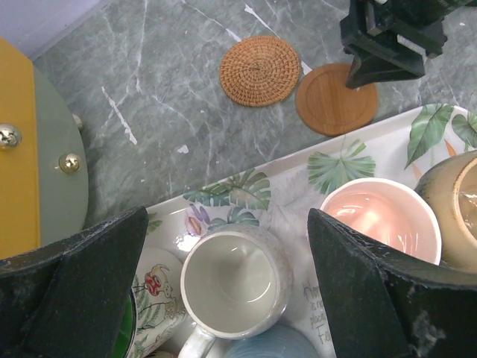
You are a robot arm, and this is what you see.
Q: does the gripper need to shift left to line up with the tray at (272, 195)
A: No
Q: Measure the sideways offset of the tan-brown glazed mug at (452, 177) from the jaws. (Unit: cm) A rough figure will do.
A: Right: 16 cm
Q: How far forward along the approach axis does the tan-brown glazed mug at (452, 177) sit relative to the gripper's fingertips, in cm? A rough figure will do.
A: 6 cm
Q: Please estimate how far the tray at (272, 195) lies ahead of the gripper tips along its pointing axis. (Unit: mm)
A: 112 mm
